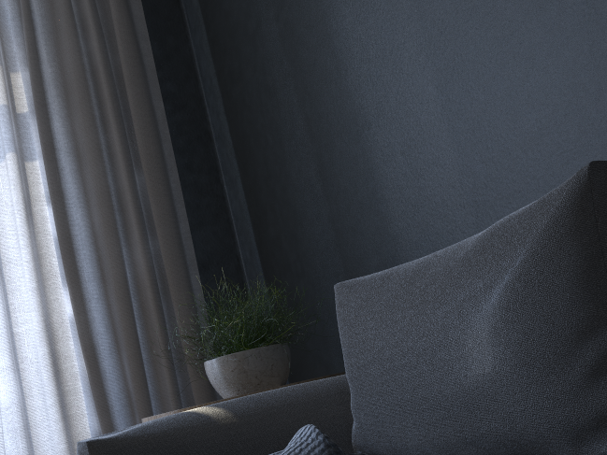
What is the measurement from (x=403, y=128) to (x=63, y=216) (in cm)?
138

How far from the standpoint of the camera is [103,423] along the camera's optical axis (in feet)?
9.05

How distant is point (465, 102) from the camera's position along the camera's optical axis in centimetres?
184

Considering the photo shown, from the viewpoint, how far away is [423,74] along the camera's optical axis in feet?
6.48

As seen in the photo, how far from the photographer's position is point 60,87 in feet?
10.0

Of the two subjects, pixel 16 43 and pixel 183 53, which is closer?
pixel 16 43

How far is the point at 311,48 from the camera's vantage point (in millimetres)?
2481

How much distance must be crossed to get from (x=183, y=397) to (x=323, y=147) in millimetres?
1068

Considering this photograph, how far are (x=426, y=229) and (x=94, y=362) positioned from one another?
1.33 metres

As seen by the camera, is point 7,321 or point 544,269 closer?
point 544,269

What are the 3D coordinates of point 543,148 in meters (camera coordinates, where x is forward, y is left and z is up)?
(1.64, -0.46, 0.15)

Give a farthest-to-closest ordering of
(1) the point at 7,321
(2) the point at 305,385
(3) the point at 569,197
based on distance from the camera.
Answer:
(1) the point at 7,321
(2) the point at 305,385
(3) the point at 569,197

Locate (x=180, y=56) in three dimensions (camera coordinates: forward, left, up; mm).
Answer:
(3467, 522, 725)

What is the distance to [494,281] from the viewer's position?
123cm

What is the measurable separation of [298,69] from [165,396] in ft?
3.99

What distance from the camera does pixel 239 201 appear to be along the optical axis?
3.25m

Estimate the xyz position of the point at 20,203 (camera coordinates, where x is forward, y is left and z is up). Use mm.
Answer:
(2895, 1013, 87)

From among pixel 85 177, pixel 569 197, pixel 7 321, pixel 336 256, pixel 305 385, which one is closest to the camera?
pixel 569 197

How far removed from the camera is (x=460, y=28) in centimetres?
182

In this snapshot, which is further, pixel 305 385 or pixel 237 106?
pixel 237 106

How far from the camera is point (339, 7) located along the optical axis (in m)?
2.29

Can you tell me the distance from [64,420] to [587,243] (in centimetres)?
210

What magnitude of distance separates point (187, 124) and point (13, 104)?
29.1 inches
